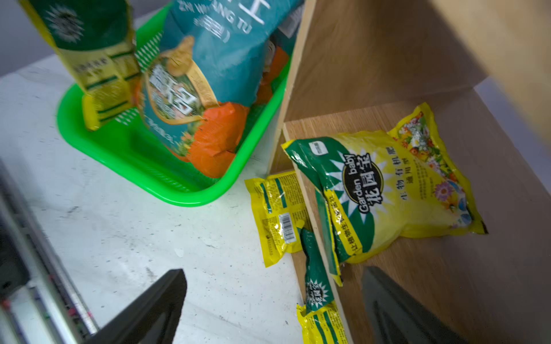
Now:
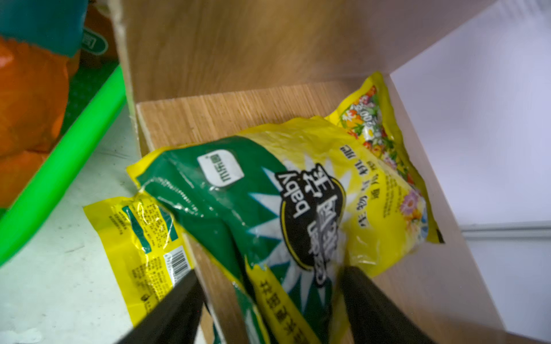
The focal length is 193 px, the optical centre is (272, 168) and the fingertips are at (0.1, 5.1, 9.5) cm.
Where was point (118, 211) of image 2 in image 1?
[258, 185]
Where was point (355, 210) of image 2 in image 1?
[395, 188]
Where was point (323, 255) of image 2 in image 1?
[365, 200]
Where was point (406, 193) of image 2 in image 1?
[438, 183]
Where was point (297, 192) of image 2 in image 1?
[352, 164]
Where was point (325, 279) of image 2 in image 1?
[367, 211]
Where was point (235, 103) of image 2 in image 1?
[326, 121]
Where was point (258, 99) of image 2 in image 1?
[339, 118]
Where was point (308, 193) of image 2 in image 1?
[357, 166]
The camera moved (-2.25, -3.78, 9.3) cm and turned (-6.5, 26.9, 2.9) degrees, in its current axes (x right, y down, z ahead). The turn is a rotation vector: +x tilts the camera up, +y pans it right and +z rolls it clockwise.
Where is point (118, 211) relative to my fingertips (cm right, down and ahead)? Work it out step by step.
In image 1: (258, 185)
Lens distortion: small
Without the rotation = (258, 185) rotated by (6.5, -26.9, -2.9) degrees = (157, 167)
Disparity in y = 167 - 211 = -44 px
Pixels from centre = 167 - 168 = -1 px
Depth = (focal length × move down - pixels from centre × move ahead) / disparity = (193 × (-3.78) - (-1) × 9.3) / (-44) = (-729.54 - (-9.3)) / (-44) = -720.24 / (-44) = 16.4 cm
Right of the camera ≈ -13.0 cm
Down from the camera ≈ 3.4 cm
From the fingertips = (right, down, depth) - fingertips = (-13.0, 3.4, 16.4) - (0.1, 5.1, 9.5) = (-13.1, -1.7, 6.9) cm
Between the fingers? no
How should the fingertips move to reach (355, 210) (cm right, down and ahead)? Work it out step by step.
In image 1: (395, 188)
Lens distortion: small
Without the rotation = (395, 188) rotated by (6.5, -26.9, -2.9) degrees = (291, 161)
Disparity in x = 291 - 355 = -64 px
Pixels from centre = 291 - 272 = 19 px
Depth = (focal length × move right - pixels from centre × move ahead) / disparity = (193 × (-2.25) - 19 × 9.3) / (-64) = (-434.25 - 176.7) / (-64) = -610.95 / (-64) = 9.5 cm
Right of the camera ≈ 4.1 cm
Down from the camera ≈ 1.9 cm
From the fingertips = (right, down, depth) - fingertips = (4.1, 1.9, 9.5) - (0.1, 5.1, 9.5) = (4.0, -3.2, 0.0) cm
Between the fingers? no
